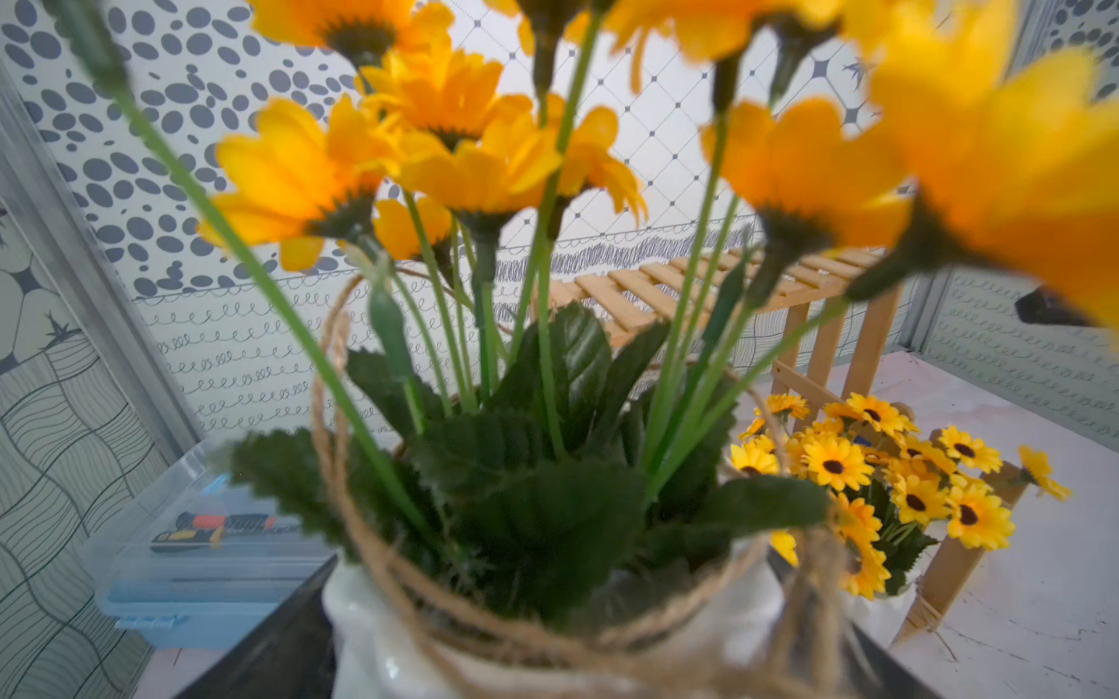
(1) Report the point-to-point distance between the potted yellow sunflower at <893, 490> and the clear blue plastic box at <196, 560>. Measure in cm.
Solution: Around 55.7 cm, point to point.
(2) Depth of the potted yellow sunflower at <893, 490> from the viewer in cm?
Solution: 26.5 cm or so.
